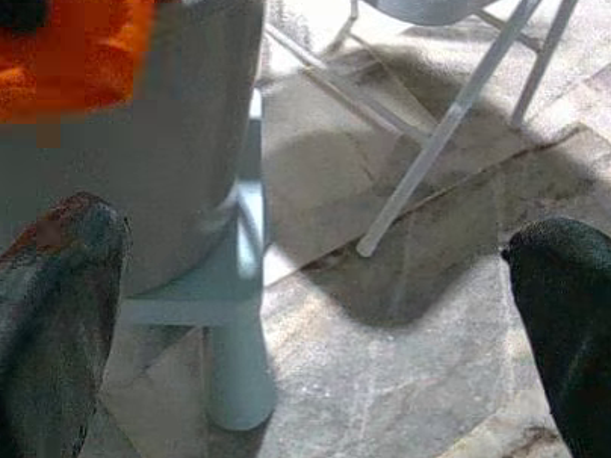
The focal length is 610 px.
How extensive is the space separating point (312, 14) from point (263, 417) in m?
0.81

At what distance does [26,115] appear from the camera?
249 mm

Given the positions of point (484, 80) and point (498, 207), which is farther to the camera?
point (498, 207)

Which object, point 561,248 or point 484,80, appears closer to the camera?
point 561,248

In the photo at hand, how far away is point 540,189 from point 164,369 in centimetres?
67.2

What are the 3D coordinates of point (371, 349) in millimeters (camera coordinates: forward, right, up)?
(850, 89, -165)

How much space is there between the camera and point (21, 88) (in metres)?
0.24

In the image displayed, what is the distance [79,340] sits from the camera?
78mm

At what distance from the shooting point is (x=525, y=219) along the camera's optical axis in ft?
3.29

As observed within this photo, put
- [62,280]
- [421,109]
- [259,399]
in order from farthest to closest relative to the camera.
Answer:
[421,109] → [259,399] → [62,280]

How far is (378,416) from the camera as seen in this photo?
31.51 inches

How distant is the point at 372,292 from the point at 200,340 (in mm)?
256

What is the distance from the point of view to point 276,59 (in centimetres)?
114.1

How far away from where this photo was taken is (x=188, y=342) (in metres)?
0.82

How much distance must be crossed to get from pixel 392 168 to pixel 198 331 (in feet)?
1.39

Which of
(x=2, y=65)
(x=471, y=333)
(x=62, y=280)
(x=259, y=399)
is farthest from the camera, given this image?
(x=471, y=333)

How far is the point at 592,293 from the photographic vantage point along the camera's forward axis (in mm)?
81

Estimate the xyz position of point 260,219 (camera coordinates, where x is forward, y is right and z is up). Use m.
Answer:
(0.613, -0.045, 0.009)

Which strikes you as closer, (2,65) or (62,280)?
(62,280)

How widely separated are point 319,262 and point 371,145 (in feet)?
0.82

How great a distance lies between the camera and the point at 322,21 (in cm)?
121.0

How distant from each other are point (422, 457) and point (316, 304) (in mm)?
241

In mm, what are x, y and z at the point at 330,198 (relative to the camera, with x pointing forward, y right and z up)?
(981, 39, 48)
